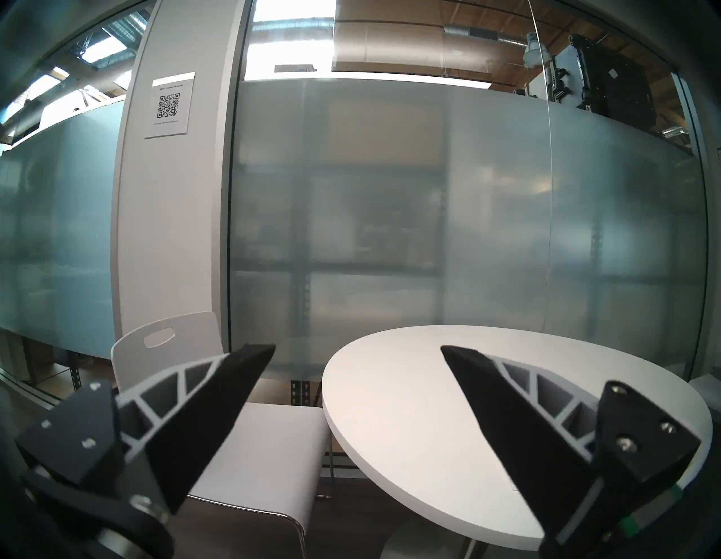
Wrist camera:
**The spot at 324,391 or the spot at 443,38: which one is farther away from the camera?
[A] the spot at 443,38
[B] the spot at 324,391**
A

**closest to cam between the spot at 295,11 and the spot at 436,430?
[A] the spot at 436,430
[B] the spot at 295,11**
A

**Depth reading at the spot at 260,254?
[A] 61.7 centimetres
[B] 113.0 centimetres
[C] 206.9 centimetres
[D] 33.7 centimetres**
B

**What is the distance between the spot at 443,38 and the spot at 324,391, measured point to point?
[A] 290.5 centimetres
[B] 562.5 centimetres
[C] 150.0 centimetres
[D] 77.5 centimetres**
C

**distance from camera to the spot at 426,260?
[A] 111.9 centimetres
[B] 204.2 centimetres
[C] 61.3 centimetres**
A

